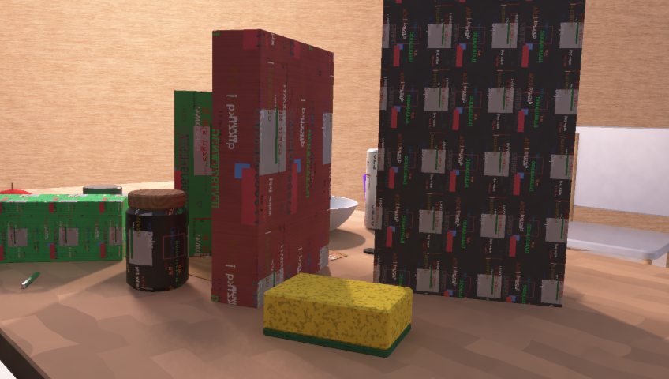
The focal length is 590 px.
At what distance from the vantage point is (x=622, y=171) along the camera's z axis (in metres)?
2.269

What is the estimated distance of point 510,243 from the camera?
0.597m

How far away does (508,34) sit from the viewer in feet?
1.887

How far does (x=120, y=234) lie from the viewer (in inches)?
28.41

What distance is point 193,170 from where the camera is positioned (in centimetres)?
74.2

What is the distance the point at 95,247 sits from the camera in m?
0.718

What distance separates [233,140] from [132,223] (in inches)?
5.70

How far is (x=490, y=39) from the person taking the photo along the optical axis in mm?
580

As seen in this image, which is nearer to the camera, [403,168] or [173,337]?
[173,337]

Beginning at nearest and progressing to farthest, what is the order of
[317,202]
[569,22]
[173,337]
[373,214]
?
[173,337]
[569,22]
[317,202]
[373,214]

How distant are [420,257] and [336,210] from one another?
281 mm

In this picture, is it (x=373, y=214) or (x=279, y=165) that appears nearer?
(x=279, y=165)

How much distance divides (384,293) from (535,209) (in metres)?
0.196

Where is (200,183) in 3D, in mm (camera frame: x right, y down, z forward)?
(-170, -8, 746)

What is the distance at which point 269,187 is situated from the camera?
22.23 inches

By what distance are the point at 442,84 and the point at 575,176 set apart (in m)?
1.990

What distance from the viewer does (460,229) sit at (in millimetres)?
607

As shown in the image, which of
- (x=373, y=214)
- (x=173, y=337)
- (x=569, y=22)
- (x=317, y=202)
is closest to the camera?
(x=173, y=337)

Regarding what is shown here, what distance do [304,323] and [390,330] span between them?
0.072 m

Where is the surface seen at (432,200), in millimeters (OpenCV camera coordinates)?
(102, 11, 611)

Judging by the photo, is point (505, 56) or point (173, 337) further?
point (505, 56)

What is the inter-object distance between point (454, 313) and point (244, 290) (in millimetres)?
204

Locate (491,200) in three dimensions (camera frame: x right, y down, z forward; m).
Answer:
(0.160, 0.011, 0.597)
